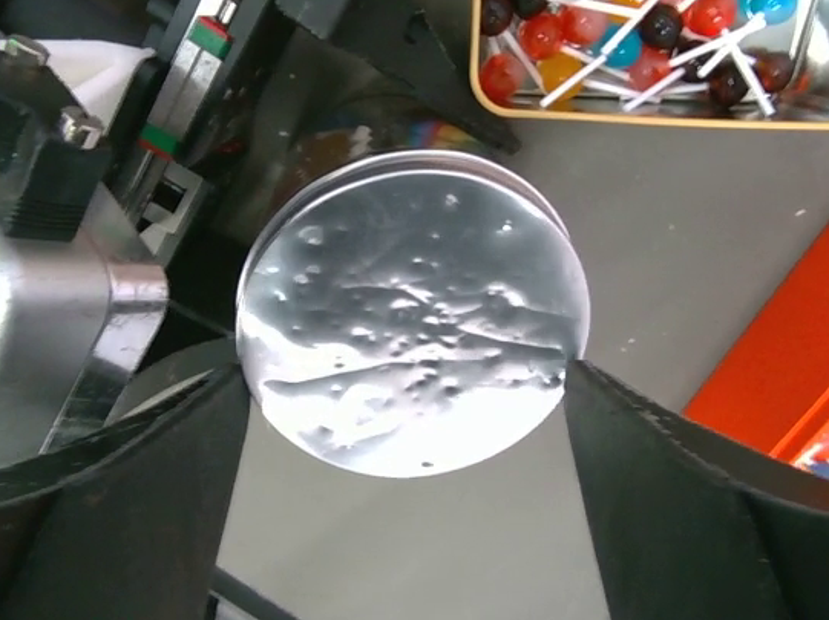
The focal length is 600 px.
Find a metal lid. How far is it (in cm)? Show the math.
Position in the image: (412, 297)
Opposite edges: (244, 370), (577, 259)
Size in the image = sqrt((577 - 244)**2 + (370 - 259)**2) = 351 px
True size ~ 8.2 cm
Distance from the camera = focal length * true size / size in the image = 600 * 8.2 / 351 = 14.0 cm
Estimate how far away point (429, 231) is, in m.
0.132
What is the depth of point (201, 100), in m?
0.125
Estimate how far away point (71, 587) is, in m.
0.072
